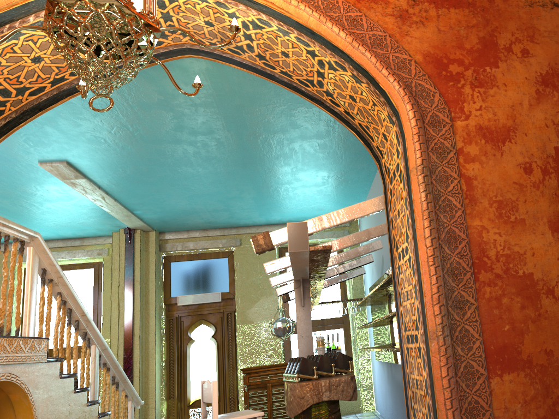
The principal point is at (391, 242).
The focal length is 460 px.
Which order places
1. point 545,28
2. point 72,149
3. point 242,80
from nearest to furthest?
point 545,28
point 242,80
point 72,149

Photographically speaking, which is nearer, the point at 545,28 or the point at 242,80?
the point at 545,28

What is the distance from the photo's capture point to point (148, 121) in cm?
565

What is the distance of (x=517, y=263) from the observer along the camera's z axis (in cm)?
333

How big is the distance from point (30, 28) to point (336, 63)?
203 centimetres

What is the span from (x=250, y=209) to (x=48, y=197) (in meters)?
3.35

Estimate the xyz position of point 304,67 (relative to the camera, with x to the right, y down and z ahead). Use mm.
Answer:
(-785, -1526, 4042)

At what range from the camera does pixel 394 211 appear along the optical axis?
4003 millimetres

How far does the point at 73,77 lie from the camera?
3.99 meters

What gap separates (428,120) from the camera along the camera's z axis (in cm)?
344

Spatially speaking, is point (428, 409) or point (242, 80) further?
point (242, 80)

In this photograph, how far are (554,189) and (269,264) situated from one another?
3.42 m

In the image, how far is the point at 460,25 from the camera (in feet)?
12.1

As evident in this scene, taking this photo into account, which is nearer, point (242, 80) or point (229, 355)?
point (242, 80)

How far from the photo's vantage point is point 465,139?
11.4 ft

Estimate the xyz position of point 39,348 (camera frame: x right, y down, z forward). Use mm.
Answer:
(-3678, 1113, 4875)

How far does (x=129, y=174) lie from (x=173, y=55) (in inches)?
136

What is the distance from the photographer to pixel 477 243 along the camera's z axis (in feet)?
10.9

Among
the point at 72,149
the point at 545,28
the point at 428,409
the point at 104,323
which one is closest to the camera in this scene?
the point at 428,409

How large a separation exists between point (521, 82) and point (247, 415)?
395cm

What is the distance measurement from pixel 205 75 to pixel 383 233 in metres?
2.68

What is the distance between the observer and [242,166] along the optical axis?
730 centimetres

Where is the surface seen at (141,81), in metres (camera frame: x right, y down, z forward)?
(-2.63, -1.68, 4.84)
